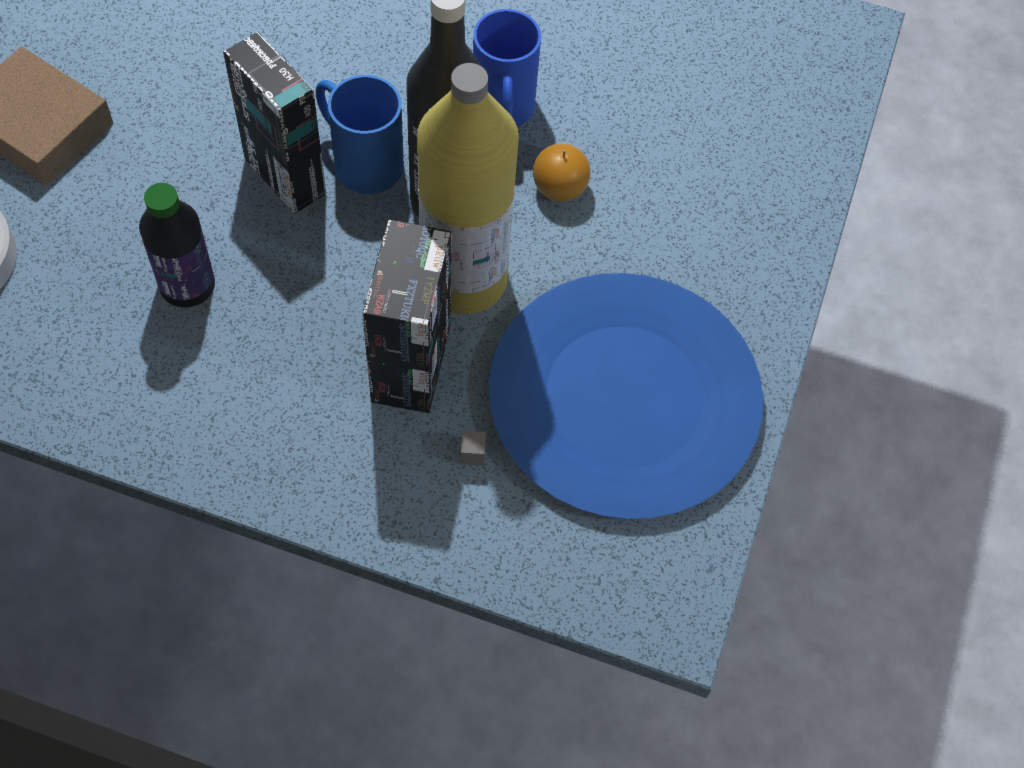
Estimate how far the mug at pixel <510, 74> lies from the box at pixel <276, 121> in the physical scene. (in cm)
25 cm
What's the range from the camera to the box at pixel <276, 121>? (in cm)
135 cm
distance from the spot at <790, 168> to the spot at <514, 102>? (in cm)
30 cm
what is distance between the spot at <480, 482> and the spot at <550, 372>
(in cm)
13 cm
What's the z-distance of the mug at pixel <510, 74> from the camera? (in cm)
145 cm
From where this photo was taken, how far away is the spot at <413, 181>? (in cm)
144 cm
